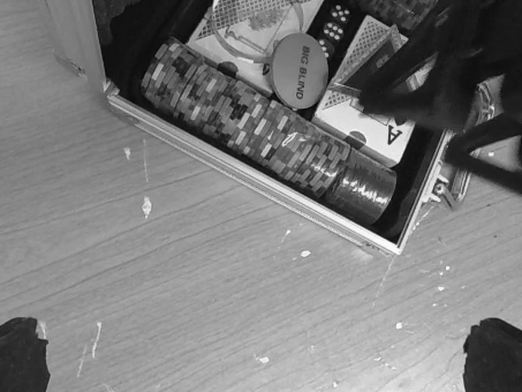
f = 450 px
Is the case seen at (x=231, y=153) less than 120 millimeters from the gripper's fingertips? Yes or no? no
